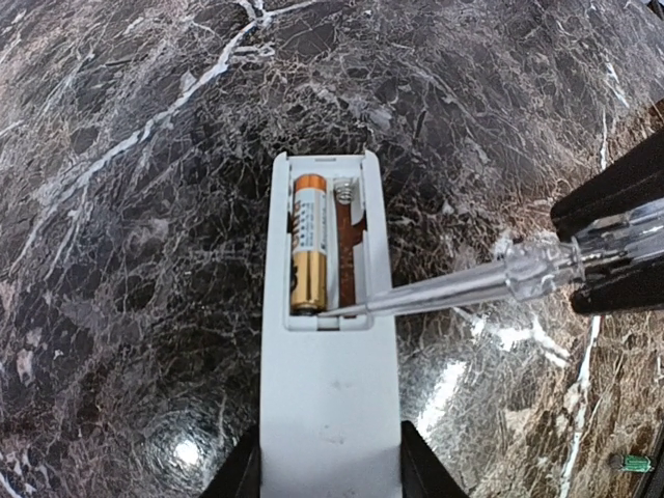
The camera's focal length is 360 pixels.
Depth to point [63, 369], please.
11.9 cm
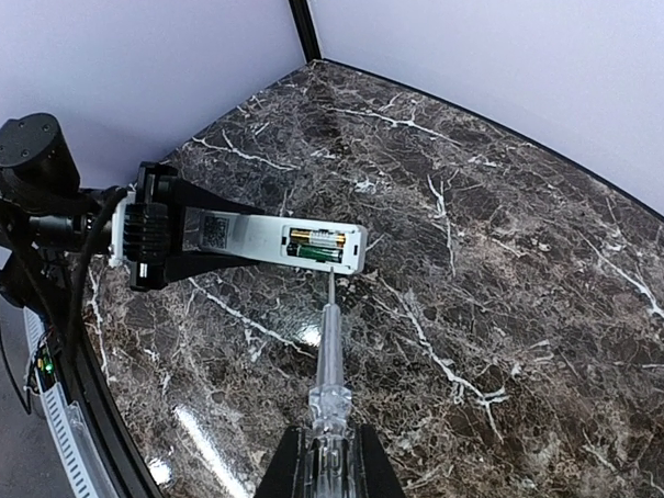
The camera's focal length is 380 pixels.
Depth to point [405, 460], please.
32.1 cm
